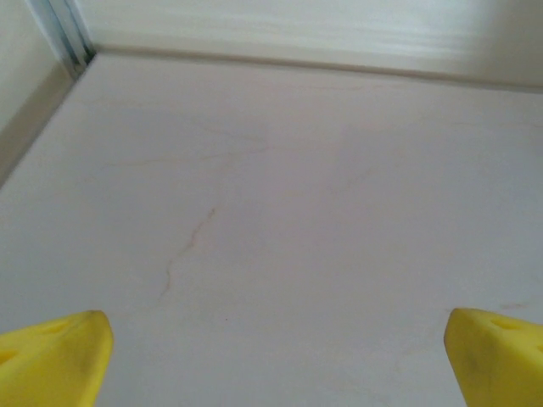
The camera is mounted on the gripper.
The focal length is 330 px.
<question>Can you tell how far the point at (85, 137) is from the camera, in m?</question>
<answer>0.356 meters</answer>
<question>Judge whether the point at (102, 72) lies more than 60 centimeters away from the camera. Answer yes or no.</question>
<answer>no</answer>
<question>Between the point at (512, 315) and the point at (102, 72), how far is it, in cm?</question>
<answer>50.5 centimeters</answer>
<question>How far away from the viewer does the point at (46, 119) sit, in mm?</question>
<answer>386 millimeters</answer>
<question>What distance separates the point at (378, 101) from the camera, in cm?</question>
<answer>40.2 centimeters</answer>
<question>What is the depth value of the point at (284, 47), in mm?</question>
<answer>441 millimeters</answer>
